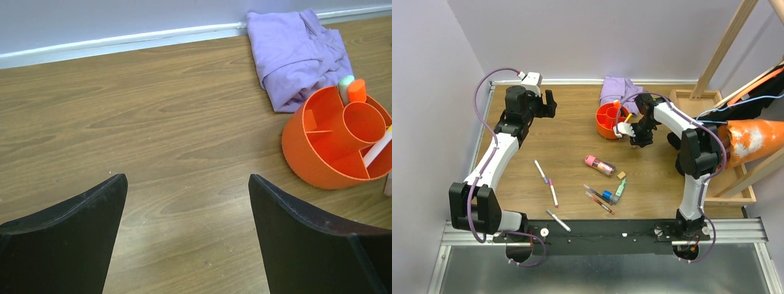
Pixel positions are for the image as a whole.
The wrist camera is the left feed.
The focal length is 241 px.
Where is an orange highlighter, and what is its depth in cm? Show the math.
Pixel: (351, 88)
Opposite edges: (355, 80), (358, 101)
Apparent span = √((358 − 355)² + (101 − 80)²) = 21 px
Physical span ≈ 2.9 cm
Depth = focal length × physical span / apparent span = 241 × 2.9 / 21 = 33.3 cm
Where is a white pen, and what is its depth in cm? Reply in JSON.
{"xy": [376, 149], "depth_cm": 35.3}
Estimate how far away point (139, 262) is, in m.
0.34
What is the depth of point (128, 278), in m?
0.33
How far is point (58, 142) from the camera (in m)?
0.38
